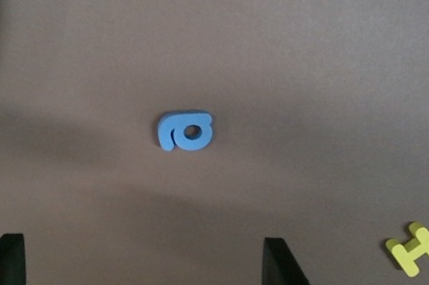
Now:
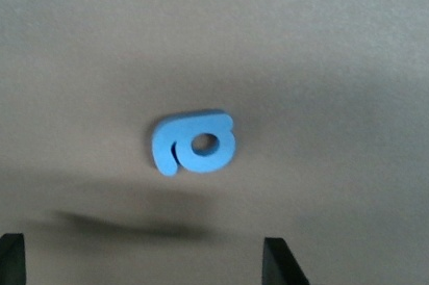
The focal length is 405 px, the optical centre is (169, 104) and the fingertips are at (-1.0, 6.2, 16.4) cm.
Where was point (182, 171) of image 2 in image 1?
[176, 149]
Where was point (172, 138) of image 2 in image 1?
[171, 127]
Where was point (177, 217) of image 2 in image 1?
[170, 185]
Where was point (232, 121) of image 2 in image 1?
[211, 118]
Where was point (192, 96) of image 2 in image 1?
[185, 99]
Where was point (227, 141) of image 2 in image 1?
[207, 131]
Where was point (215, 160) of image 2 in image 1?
[198, 143]
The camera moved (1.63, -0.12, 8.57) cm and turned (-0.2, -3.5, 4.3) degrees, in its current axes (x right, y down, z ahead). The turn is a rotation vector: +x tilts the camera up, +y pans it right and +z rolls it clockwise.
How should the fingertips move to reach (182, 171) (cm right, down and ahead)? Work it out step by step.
Match in image 1: (176, 149)
Lens distortion: small
Corrected for the turn = (176, 149) rotated by (0.2, 3.5, -4.3) degrees = (204, 146)
Parallax in y = 146 - 171 = -25 px
Pixels from centre = 146 - 104 = 42 px
Depth = (focal length * move down - pixels from centre * move ahead) / parallax = (405 * (-0.12) - 42 * 8.57) / (-25) = (-48.6 - 359.94) / (-25) = -408.54 / (-25) = 16.3 cm
Right of the camera = (x - centre x) * depth / focal length = (182 - 169) * 16.3 / 405 = 0.5 cm
Down from the camera = (y - centre y) * depth / focal length = (171 - 104) * 16.3 / 405 = 2.7 cm
From the fingertips = (right, down, depth) - fingertips = (0.5, 2.7, 16.3) - (-1.0, 6.2, 16.4) = (1.5, -3.5, -0.1) cm
Between the fingers? no
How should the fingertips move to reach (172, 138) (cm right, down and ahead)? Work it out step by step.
Match in image 1: (171, 127)
Lens distortion: small
Corrected for the turn = (171, 127) rotated by (0.2, 3.5, -4.3) degrees = (197, 124)
Parallax in x = 197 - 172 = 25 px
Pixels from centre = 197 - 169 = 28 px
Depth = (focal length * move right - pixels from centre * move ahead) / parallax = (405 * 1.63 - 28 * 8.57) / 25 = (660.15 - 239.96) / 25 = 420.19 / 25 = 16.8 cm
Right of the camera = (x - centre x) * depth / focal length = (172 - 169) * 16.8 / 405 = 0.1 cm
Down from the camera = (y - centre y) * depth / focal length = (138 - 104) * 16.8 / 405 = 1.4 cm
From the fingertips = (right, down, depth) - fingertips = (0.1, 1.4, 16.8) - (-1.0, 6.2, 16.4) = (1.1, -4.8, 0.4) cm
Between the fingers? no
